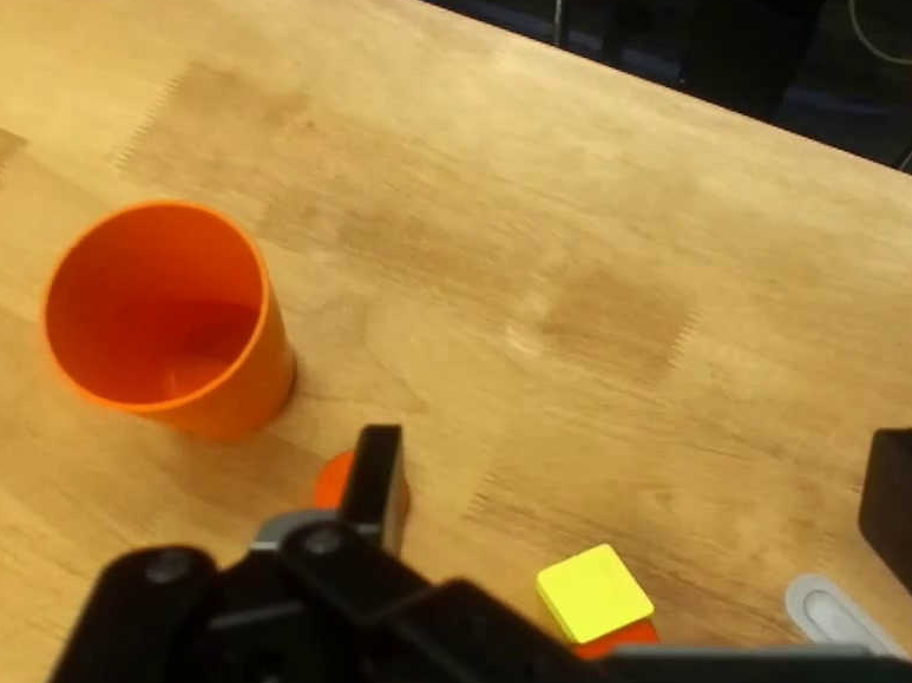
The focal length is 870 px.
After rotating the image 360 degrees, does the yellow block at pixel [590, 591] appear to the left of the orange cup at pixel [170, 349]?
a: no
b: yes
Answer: a: no
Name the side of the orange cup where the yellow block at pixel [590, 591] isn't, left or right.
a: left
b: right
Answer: a: left
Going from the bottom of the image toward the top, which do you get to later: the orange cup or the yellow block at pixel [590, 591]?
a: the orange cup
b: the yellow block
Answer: a: the orange cup
